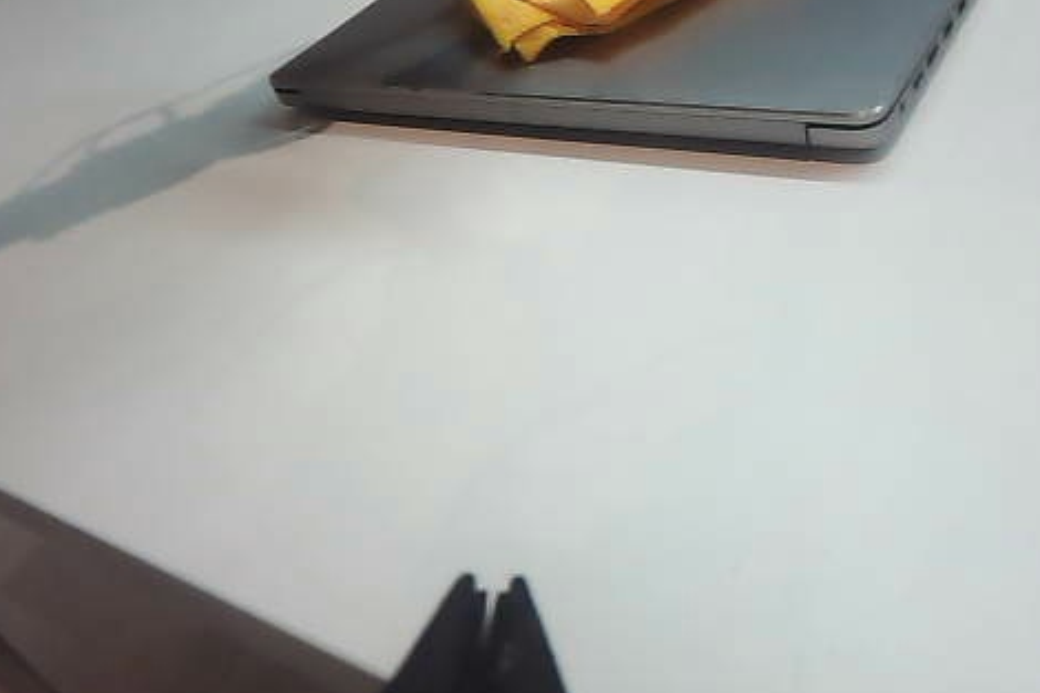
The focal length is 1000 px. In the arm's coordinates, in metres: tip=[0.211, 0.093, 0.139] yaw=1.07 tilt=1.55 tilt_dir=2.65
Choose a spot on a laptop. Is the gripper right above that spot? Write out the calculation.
Laptop: pixel (808, 54)
Where the gripper would land: below the picture
Error right in the picture ≈ 0.069 m
Error up in the picture ≈ 0.310 m
Picture right, in the arm's axes = (cos(yaw), sin(yaw)) = (cos(1.07), sin(1.07)) = (0.480, 0.877)
Picture up, in the arm's axes = (-sin(yaw), cos(yaw)) = (-0.877, 0.480)
Move = error right × picture right + error up × picture up = 0.069 × (0.480, 0.877) + 0.310 × (-0.877, 0.480) = (-0.239, 0.209) m
Goal = tip + move = (0.211, 0.093) + (-0.239, 0.209) = (-0.028, 0.302) m
Distance to move = √((-0.239)² + 0.209²) = 0.317 m
Lined up (within 0.02 m)? 0.317 ≥ 0.02, so no
